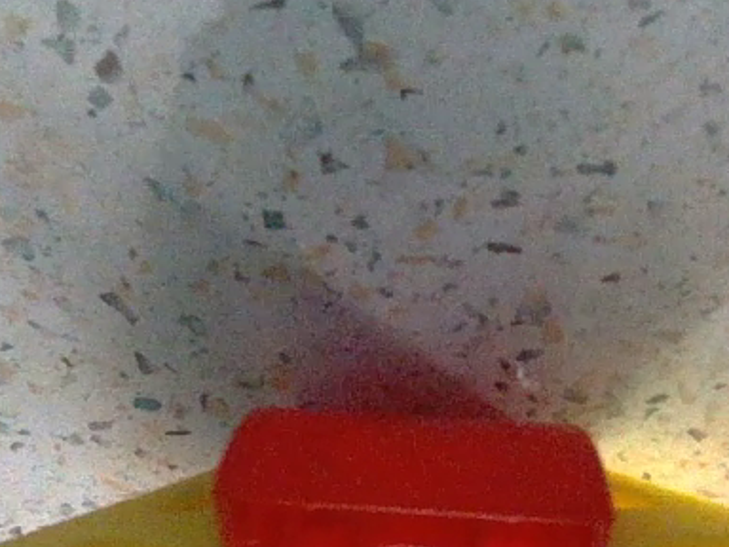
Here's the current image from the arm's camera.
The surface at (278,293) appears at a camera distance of 79mm.
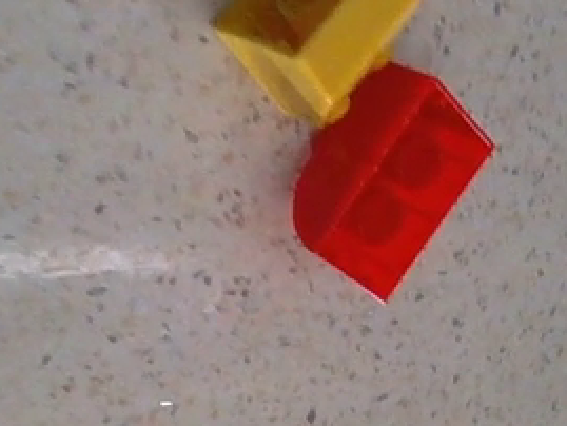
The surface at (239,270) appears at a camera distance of 206mm.
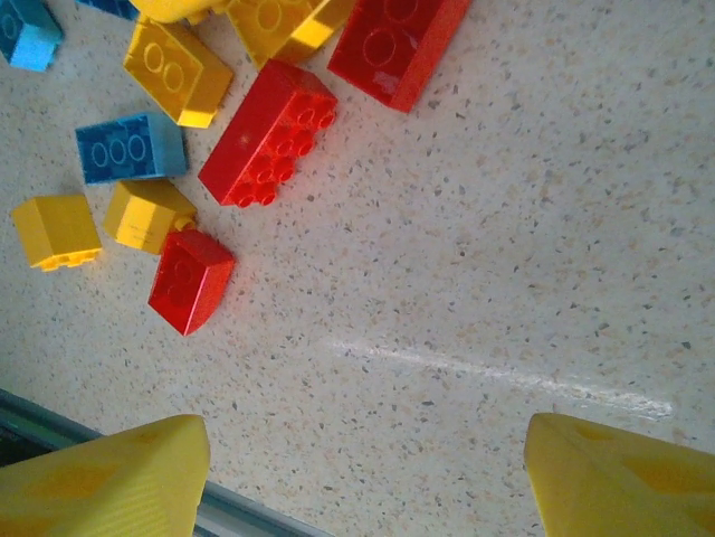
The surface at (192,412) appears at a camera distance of 283mm.
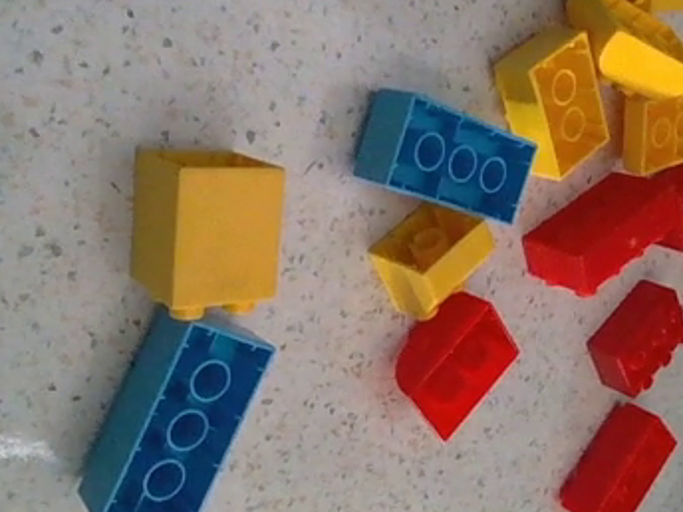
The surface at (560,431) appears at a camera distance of 377mm.
